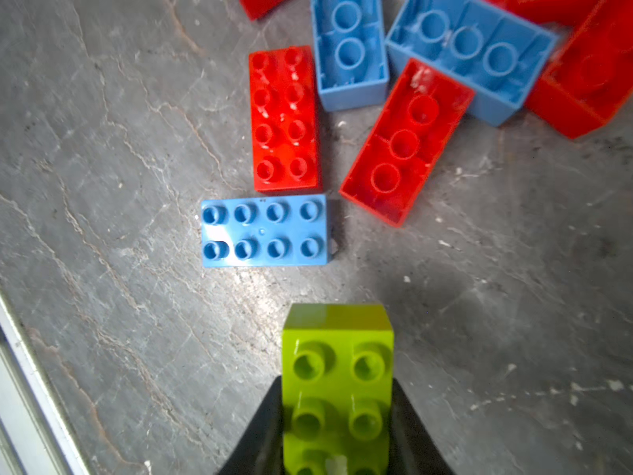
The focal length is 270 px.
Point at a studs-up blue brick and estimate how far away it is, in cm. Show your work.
Pixel: (256, 231)
Edges: (202, 236), (327, 229)
Apparent size = √((327 - 202)² + (236 - 229)²) = 125 px
Physical size ≈ 6.3 cm
Depth = focal length × physical size / apparent size = 270 × 6.3 / 125 = 13.6 cm
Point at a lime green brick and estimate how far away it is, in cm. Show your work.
Pixel: (338, 340)
Edges: (282, 389), (391, 389)
Apparent size = 391 - 282 = 109 px
Physical size ≈ 3.2 cm
Depth = focal length × physical size / apparent size = 270 × 3.2 / 109 = 7.9 cm
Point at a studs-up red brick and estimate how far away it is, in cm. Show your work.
Pixel: (282, 80)
Edges: (280, 49), (288, 190)
Apparent size = √((288 - 280)² + (190 - 49)²) = 141 px
Physical size ≈ 6.4 cm
Depth = focal length × physical size / apparent size = 270 × 6.4 / 141 = 12.3 cm
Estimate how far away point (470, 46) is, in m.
0.117
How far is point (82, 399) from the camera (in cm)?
16.4
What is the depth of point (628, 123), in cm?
12.7
